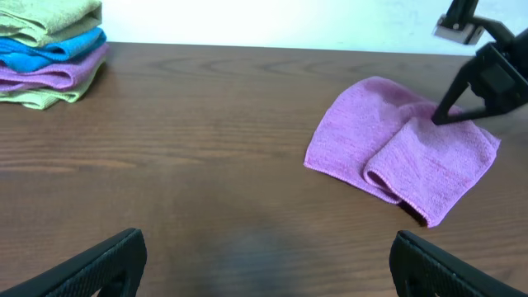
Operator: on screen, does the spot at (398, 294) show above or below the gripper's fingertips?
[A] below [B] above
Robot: A
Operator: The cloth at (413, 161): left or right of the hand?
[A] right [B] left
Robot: A
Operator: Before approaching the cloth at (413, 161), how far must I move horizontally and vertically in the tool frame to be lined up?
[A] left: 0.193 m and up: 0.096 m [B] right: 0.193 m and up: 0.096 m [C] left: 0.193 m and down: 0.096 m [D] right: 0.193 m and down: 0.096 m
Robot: D
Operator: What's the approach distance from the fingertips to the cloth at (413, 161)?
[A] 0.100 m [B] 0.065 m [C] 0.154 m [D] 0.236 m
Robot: D
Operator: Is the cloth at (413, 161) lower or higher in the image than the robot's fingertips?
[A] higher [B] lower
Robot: A
